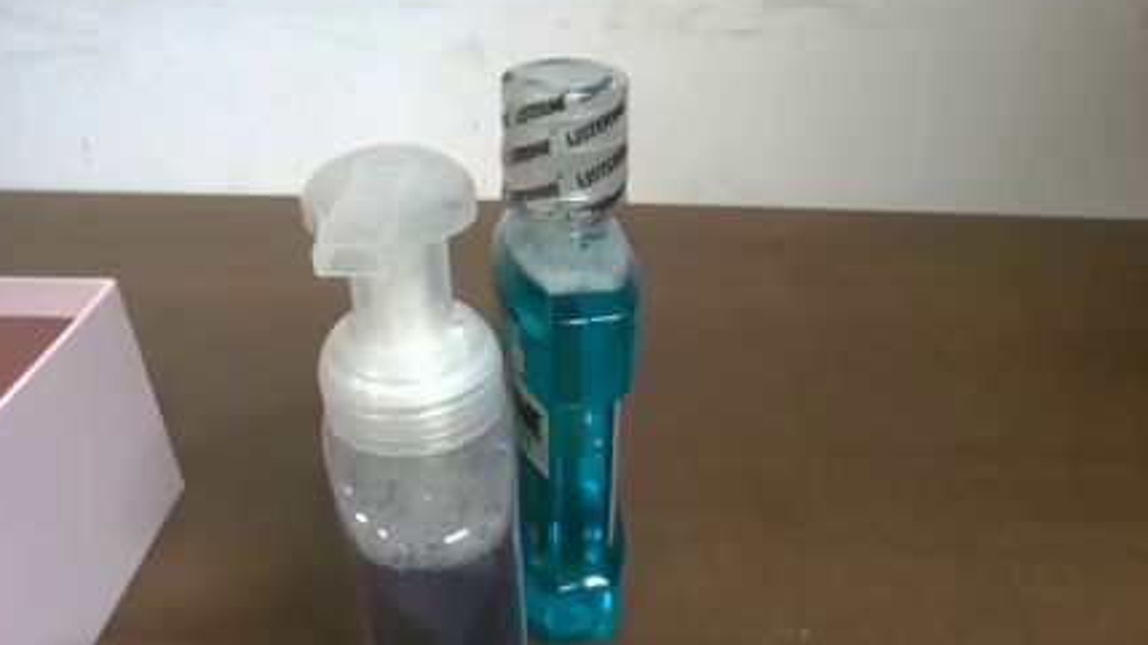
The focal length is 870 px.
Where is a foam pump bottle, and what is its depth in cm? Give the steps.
Pixel: (418, 453)
Edge pixels: (330, 479), (513, 455)
Size in pixels = √((513 − 330)² + (479 − 455)²) = 185 px
True size ≈ 4.1 cm
Depth = focal length × true size / size in pixels = 870 × 4.1 / 185 = 19.3 cm
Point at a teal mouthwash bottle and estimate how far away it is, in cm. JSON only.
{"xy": [563, 247], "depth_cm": 21.5}
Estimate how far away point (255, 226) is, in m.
0.555
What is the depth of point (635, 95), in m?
0.563
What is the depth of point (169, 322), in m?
0.453
